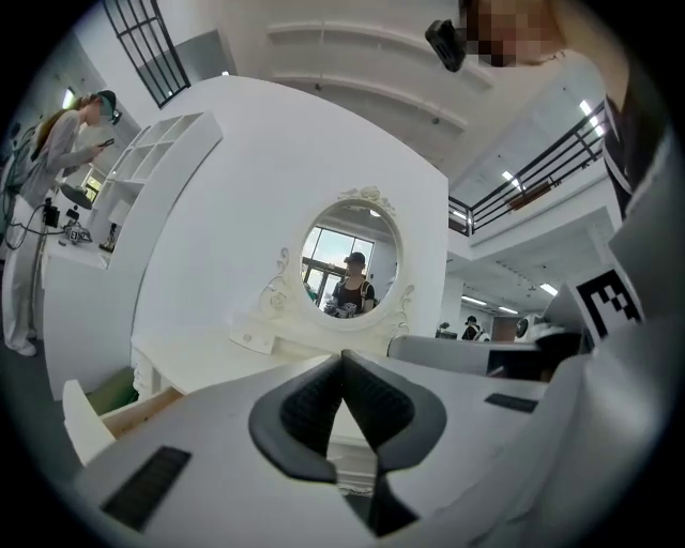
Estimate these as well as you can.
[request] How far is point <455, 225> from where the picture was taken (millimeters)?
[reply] 2802
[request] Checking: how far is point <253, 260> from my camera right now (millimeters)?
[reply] 654
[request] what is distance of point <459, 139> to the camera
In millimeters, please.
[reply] 3280
